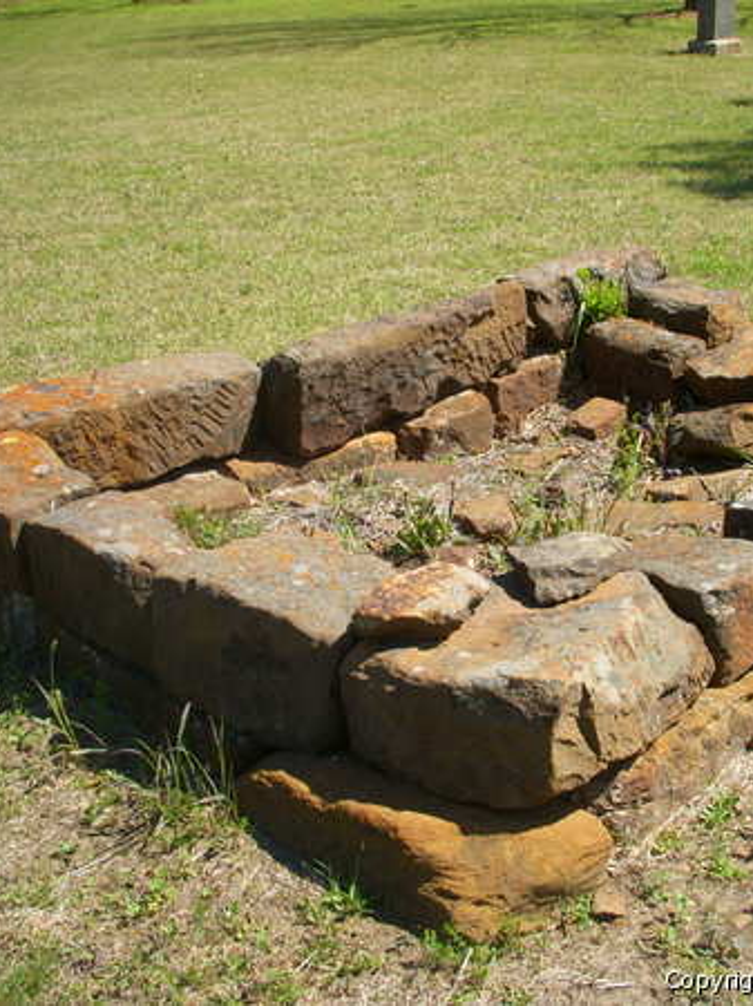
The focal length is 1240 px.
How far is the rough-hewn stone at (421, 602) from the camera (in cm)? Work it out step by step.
Endpoints: (349, 629), (492, 583)
True size: about 42.2 cm
Size in pixels = sqrt((492 - 349)^2 + (629 - 583)^2) = 150 px
Depth = focal length * true size / size in pixels = 1240 * 42.2 / 150 = 348.9 cm
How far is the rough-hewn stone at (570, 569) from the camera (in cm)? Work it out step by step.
Endpoints: (520, 579), (631, 549)
True size: about 36.4 cm
Size in pixels = sqrt((631 - 520)^2 + (579 - 549)^2) = 115 px
Depth = focal length * true size / size in pixels = 1240 * 36.4 / 115 = 392.5 cm
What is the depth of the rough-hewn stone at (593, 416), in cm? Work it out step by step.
Endpoints: (567, 418), (627, 418)
True size: about 30.7 cm
Size in pixels = 627 - 567 = 60 px
Depth = focal length * true size / size in pixels = 1240 * 30.7 / 60 = 634.5 cm
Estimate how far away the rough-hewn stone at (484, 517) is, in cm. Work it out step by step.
Endpoints: (452, 516), (515, 516)
True size: about 26.1 cm
Size in pixels = 515 - 452 = 63 px
Depth = focal length * true size / size in pixels = 1240 * 26.1 / 63 = 513.7 cm
